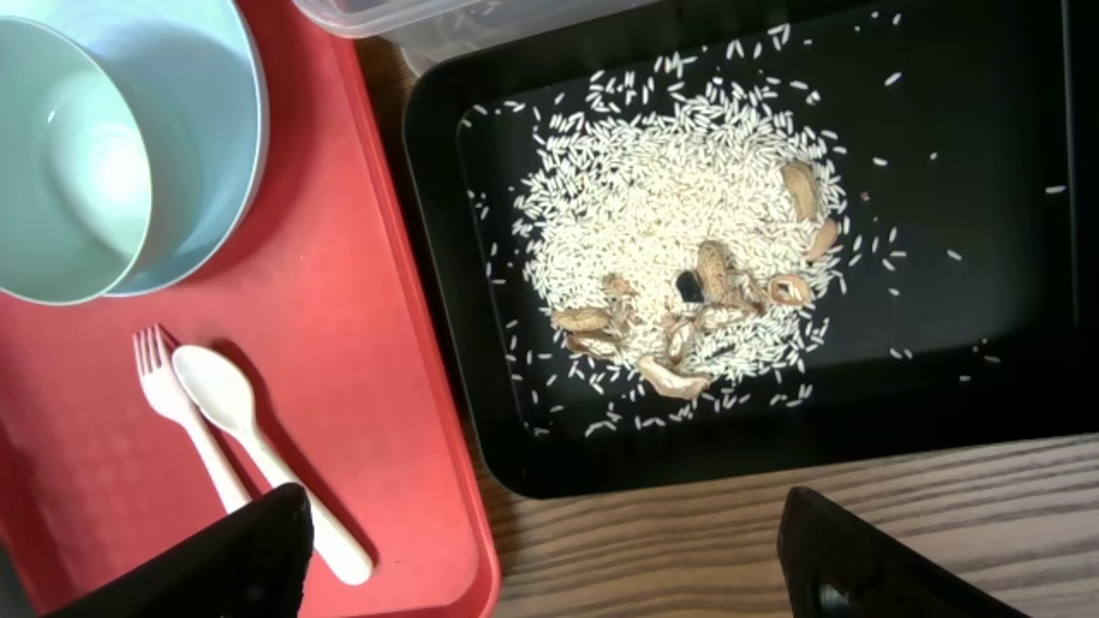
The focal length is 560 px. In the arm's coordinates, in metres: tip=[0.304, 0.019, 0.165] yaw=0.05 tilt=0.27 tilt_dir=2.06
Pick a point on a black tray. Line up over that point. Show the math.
Black tray: pixel (974, 109)
Where the gripper would land: (589, 317)
Error right in the picture ≈ 0.154 m
Error up in the picture ≈ 0.089 m
Picture right, in the arm's axes = (cos(yaw), sin(yaw)) = (cos(0.05), sin(0.05)) = (0.999, 0.050)
Picture up, in the arm's axes = (-sin(yaw), cos(yaw)) = (-0.050, 0.999)
Move = error right · picture right + error up · picture up = 0.154 · (0.999, 0.050) + 0.089 · (-0.050, 0.999) = (0.149, 0.097) m
New position = tip + move = (0.304, 0.019) + (0.149, 0.097) = (0.453, 0.116) m
Length of the move = √(0.149² + 0.097²) = 0.178 m
Lined up before moving (within 0.02 m)? 0.178 ≥ 0.02, so no
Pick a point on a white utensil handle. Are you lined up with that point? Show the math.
White utensil handle: pixel (337, 546)
Where the gripper would land: (589, 317)
Error right in the picture ≈ -0.135 m
Error up in the picture ≈ -0.131 m
Picture right, in the arm's axes = (cos(yaw), sin(yaw)) = (cos(0.05), sin(0.05)) = (0.999, 0.050)
Picture up, in the arm's axes = (-sin(yaw), cos(yaw)) = (-0.050, 0.999)
Move = error right · picture right + error up · picture up = -0.135 · (0.999, 0.050) + (-0.131) · (-0.050, 0.999) = (-0.128, -0.138) m
New position = tip + move = (0.304, 0.019) + (-0.128, -0.138) = (0.176, -0.119) m
Length of the move = √((-0.128)² + (-0.138)²) = 0.188 m
Lined up (within 0.02 m)? 0.188 ≥ 0.02, so no
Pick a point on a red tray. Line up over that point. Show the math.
Red tray: pixel (303, 301)
Where the gripper would land: (589, 317)
Error right in the picture ≈ -0.146 m
Error up in the picture ≈ 0.002 m
Picture right, in the arm's axes = (cos(yaw), sin(yaw)) = (cos(0.05), sin(0.05)) = (0.999, 0.050)
Picture up, in the arm's axes = (-sin(yaw), cos(yaw)) = (-0.050, 0.999)
Move = error right · picture right + error up · picture up = -0.146 · (0.999, 0.050) + 0.002 · (-0.050, 0.999) = (-0.146, -0.005) m
New position = tip + move = (0.304, 0.019) + (-0.146, -0.005) = (0.158, 0.014) m
Length of the move = √((-0.146)² + (-0.005)²) = 0.146 m
Lined up before moving (within 0.02 m)? 0.146 ≥ 0.02, so no
